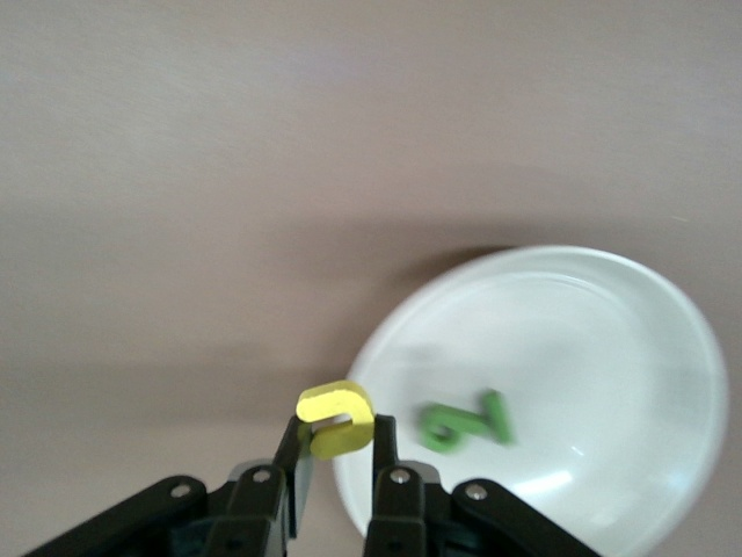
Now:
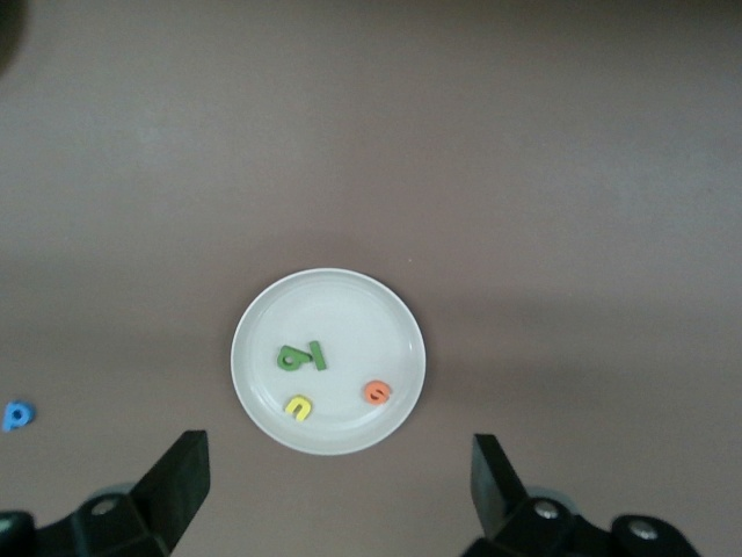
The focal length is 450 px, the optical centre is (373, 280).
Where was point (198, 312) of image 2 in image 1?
[250, 351]
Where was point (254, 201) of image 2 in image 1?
[364, 104]
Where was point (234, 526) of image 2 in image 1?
out of view
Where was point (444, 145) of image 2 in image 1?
out of view
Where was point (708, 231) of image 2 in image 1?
out of view
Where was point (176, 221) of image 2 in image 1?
[189, 157]
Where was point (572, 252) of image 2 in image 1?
out of view
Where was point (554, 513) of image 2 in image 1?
on the gripper
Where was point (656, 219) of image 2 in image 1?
out of view
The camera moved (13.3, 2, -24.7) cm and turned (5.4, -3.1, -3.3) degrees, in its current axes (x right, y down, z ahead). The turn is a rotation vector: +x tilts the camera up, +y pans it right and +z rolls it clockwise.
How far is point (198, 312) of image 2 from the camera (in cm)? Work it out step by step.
In image 1: (250, 351)
Lens distortion: small
Corrected for the turn = (250, 351) rotated by (-5.4, 3.1, 3.3) degrees = (269, 387)
Parallax in y = 387 - 312 = 75 px
Pixels from centre = 387 - 280 = 107 px
Depth = (focal length * move down - pixels from centre * move ahead) / parallax = (450 * 2 - 107 * (-24.7)) / 75 = (900 - (-2642.9)) / 75 = 3542.9 / 75 = 47.2 cm
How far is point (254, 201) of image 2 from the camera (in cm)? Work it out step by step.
In image 1: (364, 104)
Lens distortion: small
Corrected for the turn = (364, 104) rotated by (-5.4, 3.1, 3.3) degrees = (397, 152)
Parallax in x = 397 - 254 = 143 px
Pixels from centre = 397 - 373 = 24 px
Depth = (focal length * move right - pixels from centre * move ahead) / parallax = (450 * 13.3 - 24 * (-24.7)) / 143 = (5985 - (-592.8)) / 143 = 6577.8 / 143 = 46.0 cm
